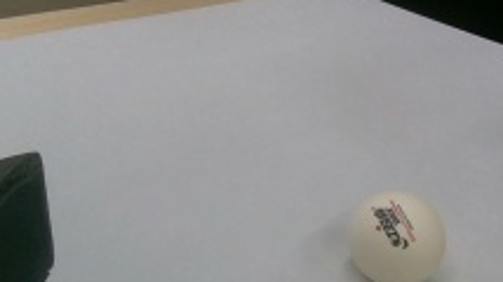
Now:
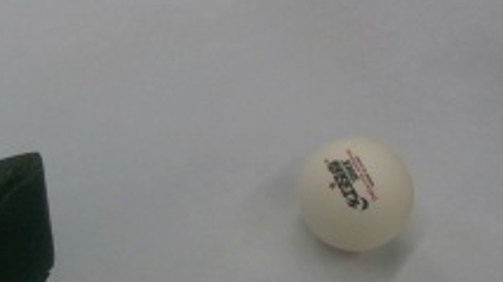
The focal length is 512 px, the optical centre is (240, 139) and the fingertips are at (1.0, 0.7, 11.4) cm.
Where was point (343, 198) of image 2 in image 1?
[387, 238]
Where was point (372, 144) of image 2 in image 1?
[412, 197]
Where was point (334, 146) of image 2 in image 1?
[379, 198]
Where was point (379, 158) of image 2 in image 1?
[417, 209]
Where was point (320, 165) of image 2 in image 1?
[367, 213]
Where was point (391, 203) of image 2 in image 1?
[427, 245]
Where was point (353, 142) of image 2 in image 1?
[395, 194]
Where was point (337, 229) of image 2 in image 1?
[381, 266]
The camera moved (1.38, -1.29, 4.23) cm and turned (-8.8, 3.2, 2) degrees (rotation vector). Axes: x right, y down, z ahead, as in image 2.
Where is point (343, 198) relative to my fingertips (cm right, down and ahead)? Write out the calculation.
Same point in image 1: (387, 238)
Lens distortion: small
Corrected for the turn = (387, 238) rotated by (8.8, -3.2, -2) degrees = (356, 153)
Parallax in y = 153 − 198 = -45 px
Pixels from centre = 153 − 139 = 14 px
Depth = (focal length × move down − pixels from centre × move ahead) ÷ parallax = (512 × (-1.29) − 14 × 4.23) ÷ (-45) = (-660.48 − 59.22) ÷ (-45) = -719.7 ÷ (-45) = 16.0 cm
Right of the camera = (x − centre x) × depth ÷ focal length = (343 − 240) × 16.0 ÷ 512 = 3.2 cm
Down from the camera = (y − centre y) × depth ÷ focal length = (198 − 139) × 16.0 ÷ 512 = 1.8 cm
Offset = (right, down, depth) − fingertips = (3.2, 1.8, 16.0) − (1.0, 0.7, 11.4) = (2.2, 1.1, 4.6) cm
Between the fingers? no
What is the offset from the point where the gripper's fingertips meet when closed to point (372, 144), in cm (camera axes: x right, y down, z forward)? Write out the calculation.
Same point in image 1: (412, 197)
Lens distortion: small
Corrected for the turn = (412, 197) rotated by (8.8, -3.2, -2) degrees = (380, 112)
Parallax in y = 112 − 144 = -32 px
Pixels from centre = 112 − 139 = -27 px
Depth = (focal length × move down − pixels from centre × move ahead) ÷ parallax = (512 × (-1.29) − (-27) × 4.23) ÷ (-32) = (-660.48 − (-114.21)) ÷ (-32) = -546.27 ÷ (-32) = 17.1 cm
Right of the camera = (x − centre x) × depth ÷ focal length = (372 − 240) × 17.1 ÷ 512 = 4.4 cm
Down from the camera = (y − centre y) × depth ÷ focal length = (144 − 139) × 17.1 ÷ 512 = 0.2 cm
Offset = (right, down, depth) − fingertips = (4.4, 0.2, 17.1) − (1.0, 0.7, 11.4) = (3.4, -0.5, 5.7) cm
Between the fingers? no
